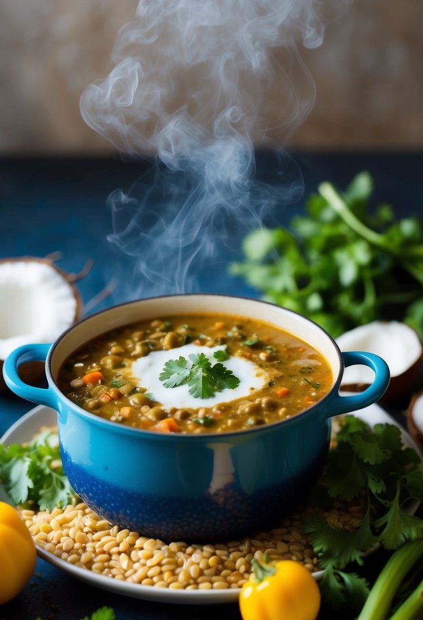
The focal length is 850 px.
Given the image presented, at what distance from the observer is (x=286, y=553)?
2.07m

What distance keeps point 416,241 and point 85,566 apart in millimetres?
2225

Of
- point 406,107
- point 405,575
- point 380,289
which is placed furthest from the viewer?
point 406,107

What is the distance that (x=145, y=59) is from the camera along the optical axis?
4923 mm

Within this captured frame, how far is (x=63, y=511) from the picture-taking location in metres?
2.26

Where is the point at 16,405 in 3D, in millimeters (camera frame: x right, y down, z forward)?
(-694, 341, 2988)

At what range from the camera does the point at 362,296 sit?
3592mm

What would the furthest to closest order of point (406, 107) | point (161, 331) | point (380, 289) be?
point (406, 107) → point (380, 289) → point (161, 331)

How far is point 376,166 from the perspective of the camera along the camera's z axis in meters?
5.01

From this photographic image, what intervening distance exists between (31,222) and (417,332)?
6.80 feet

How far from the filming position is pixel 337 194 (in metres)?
3.97

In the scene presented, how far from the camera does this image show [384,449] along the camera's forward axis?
229 cm

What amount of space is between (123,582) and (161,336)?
758 mm

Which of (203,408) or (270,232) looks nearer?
(203,408)

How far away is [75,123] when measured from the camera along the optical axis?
5141 mm

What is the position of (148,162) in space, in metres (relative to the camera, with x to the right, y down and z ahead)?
(-0.38, -0.89, 5.09)

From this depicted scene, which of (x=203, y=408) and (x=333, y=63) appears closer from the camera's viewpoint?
(x=203, y=408)

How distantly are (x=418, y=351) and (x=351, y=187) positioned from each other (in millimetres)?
1185

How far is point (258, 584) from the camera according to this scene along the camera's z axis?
6.05 ft

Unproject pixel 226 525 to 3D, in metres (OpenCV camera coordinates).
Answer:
(0.04, 0.52, 2.04)

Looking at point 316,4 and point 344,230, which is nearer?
point 344,230

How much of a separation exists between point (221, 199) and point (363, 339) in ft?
3.48

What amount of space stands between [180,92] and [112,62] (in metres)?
0.43
